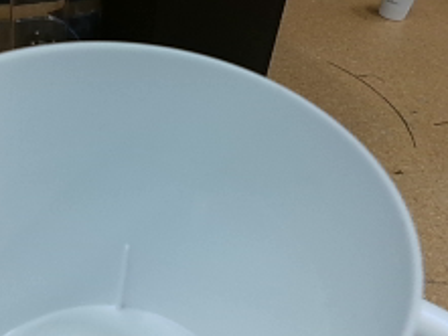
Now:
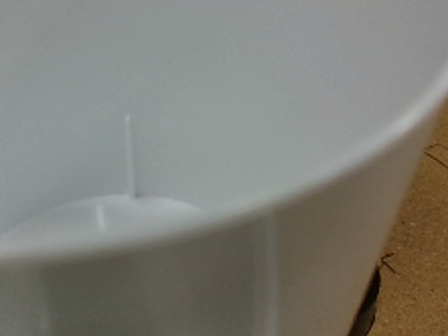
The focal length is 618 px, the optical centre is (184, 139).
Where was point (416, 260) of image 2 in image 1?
hidden
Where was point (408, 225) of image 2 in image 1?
hidden
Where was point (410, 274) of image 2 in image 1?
hidden
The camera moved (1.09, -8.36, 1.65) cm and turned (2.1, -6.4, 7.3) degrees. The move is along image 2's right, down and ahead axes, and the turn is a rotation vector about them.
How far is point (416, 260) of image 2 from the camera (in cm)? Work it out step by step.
Match in image 1: hidden, so can't triangulate
Depth ≈ 51.0 cm
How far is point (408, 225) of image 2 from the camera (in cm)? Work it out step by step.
Match in image 1: hidden, so can't triangulate
Depth ≈ 54.3 cm
